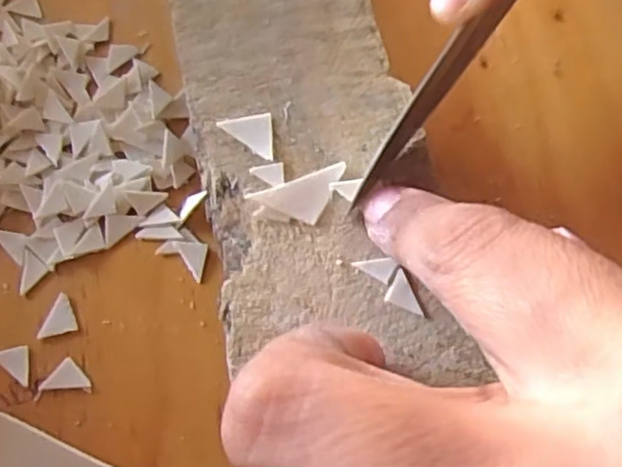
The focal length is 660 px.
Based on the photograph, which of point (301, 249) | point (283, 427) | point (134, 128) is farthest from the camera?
point (134, 128)

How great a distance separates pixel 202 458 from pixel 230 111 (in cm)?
8.0

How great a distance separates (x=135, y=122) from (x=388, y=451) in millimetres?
120

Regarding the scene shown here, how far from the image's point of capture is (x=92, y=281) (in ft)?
0.524

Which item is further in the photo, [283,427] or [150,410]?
[150,410]

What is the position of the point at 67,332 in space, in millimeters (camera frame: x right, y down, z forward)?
(-57, 23, 155)

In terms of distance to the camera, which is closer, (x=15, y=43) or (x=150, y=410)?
(x=150, y=410)

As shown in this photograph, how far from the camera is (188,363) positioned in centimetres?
15.3

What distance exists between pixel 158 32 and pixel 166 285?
0.242ft

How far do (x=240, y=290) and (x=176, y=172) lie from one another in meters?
0.041

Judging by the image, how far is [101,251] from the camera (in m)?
0.162

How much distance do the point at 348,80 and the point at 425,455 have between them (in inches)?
4.16

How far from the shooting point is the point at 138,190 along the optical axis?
16.4cm

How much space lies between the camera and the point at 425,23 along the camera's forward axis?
0.611ft

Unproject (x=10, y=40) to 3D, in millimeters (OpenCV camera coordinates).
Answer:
(-84, -54, 184)

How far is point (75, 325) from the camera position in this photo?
15.6 centimetres

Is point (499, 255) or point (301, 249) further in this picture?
point (301, 249)

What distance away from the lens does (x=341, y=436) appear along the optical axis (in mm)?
82

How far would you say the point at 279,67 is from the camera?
16.4cm

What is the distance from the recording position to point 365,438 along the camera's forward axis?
81 mm

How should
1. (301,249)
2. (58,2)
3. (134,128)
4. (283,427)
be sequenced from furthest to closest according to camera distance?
(58,2) > (134,128) > (301,249) > (283,427)

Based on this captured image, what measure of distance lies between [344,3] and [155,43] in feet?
0.176

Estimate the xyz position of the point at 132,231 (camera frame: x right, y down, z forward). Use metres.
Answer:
(-0.044, -0.001, 0.163)
